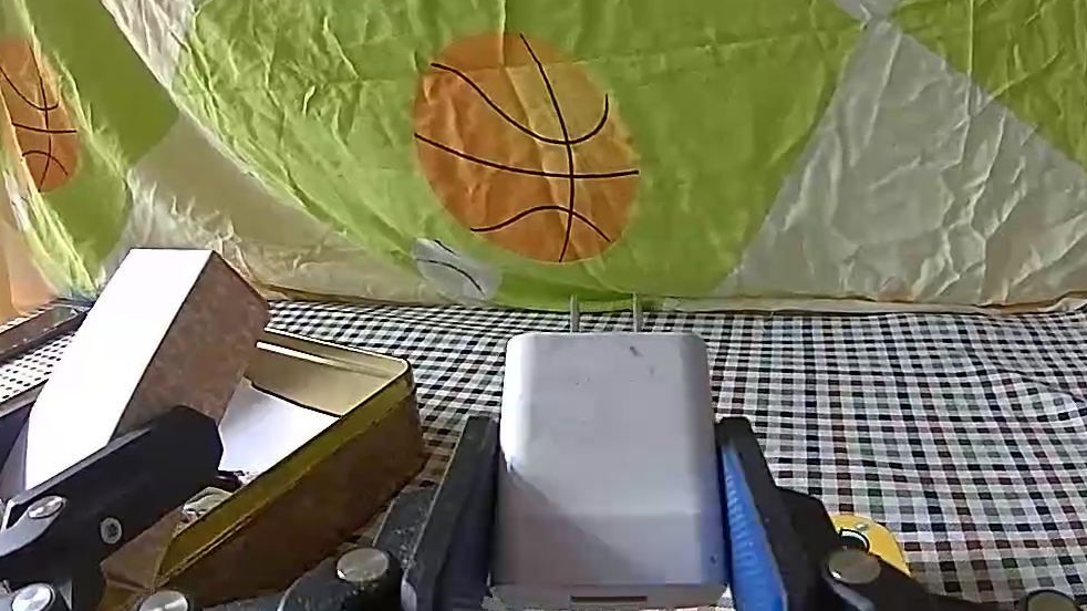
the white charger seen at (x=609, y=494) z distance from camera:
10.0 centimeters.
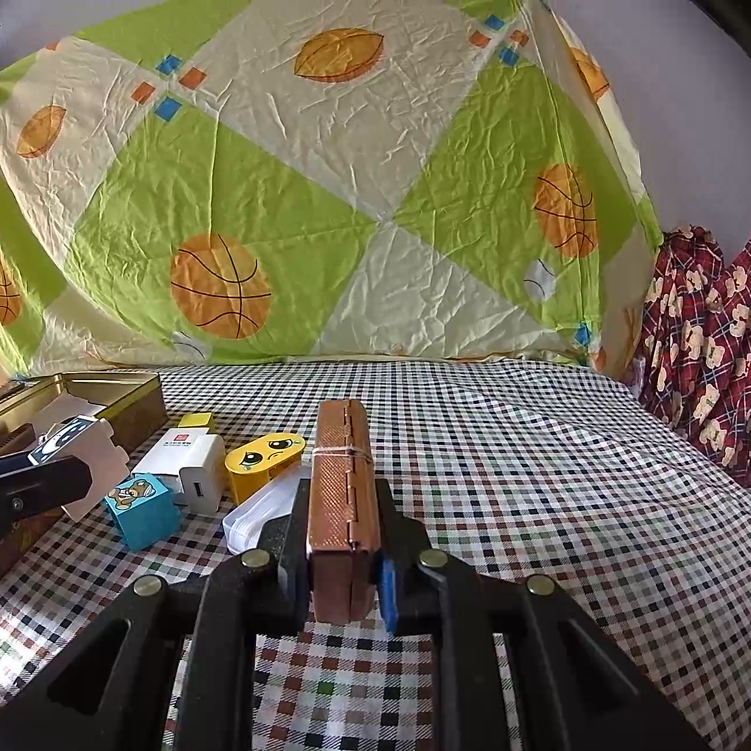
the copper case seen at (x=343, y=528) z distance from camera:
8.4 centimeters.
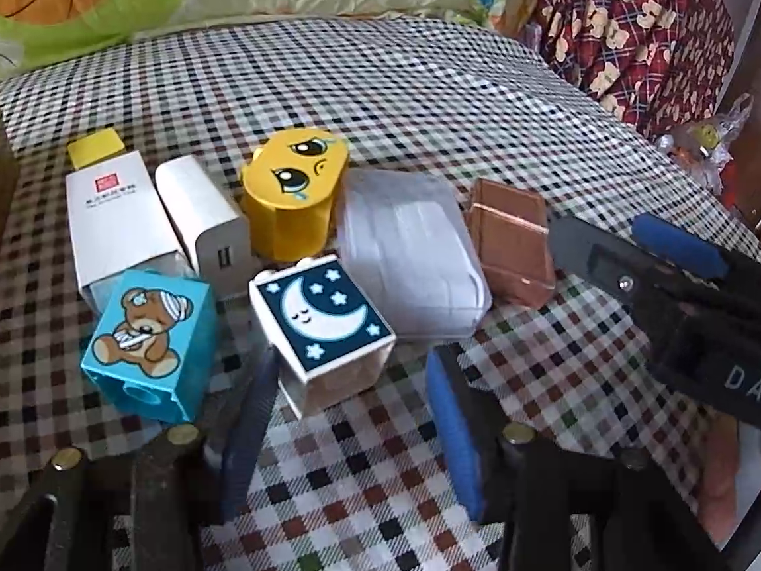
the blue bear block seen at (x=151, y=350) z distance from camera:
10.0 centimeters.
